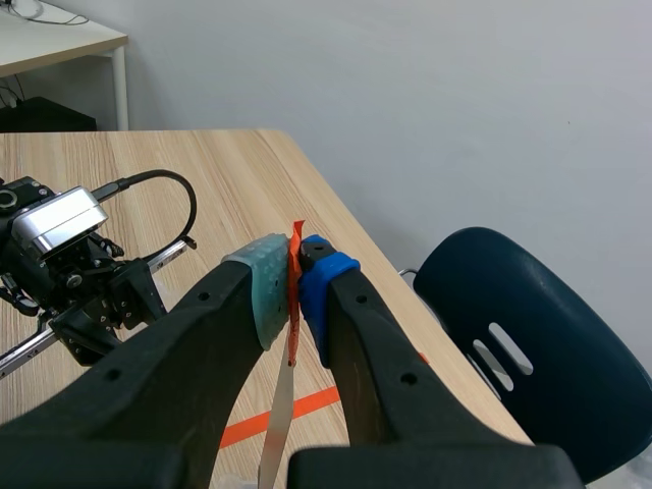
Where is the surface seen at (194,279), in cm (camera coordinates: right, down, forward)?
(-20.5, 5.5, 58.8)

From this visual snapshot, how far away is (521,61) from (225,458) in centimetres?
97.3

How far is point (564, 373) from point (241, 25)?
3.620 feet

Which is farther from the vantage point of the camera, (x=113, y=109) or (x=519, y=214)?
(x=113, y=109)

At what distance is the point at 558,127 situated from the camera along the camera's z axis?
3.130 feet

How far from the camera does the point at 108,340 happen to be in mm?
287

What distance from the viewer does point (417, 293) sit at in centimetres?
86.7

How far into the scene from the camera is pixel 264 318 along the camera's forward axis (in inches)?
4.26

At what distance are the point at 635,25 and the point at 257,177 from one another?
82.6cm

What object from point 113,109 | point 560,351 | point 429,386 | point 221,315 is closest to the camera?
point 429,386

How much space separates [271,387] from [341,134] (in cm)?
83.6

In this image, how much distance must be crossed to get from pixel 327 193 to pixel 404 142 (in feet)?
1.270

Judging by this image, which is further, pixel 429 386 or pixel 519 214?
pixel 519 214

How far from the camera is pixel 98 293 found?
28.8 centimetres

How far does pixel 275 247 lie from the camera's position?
0.377 ft

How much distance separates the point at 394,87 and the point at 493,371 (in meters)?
0.723

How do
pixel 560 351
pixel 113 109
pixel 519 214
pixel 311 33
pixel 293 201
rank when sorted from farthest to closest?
pixel 113 109 → pixel 519 214 → pixel 311 33 → pixel 293 201 → pixel 560 351

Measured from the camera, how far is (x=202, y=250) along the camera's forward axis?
0.636 meters

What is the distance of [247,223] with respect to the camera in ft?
2.320

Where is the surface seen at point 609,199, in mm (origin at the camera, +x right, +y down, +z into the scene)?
(708, -111, 1005)

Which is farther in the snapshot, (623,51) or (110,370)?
(623,51)

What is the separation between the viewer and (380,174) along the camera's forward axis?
46.90 inches

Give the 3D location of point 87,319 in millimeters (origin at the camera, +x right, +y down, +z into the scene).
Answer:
(-175, 55, 281)
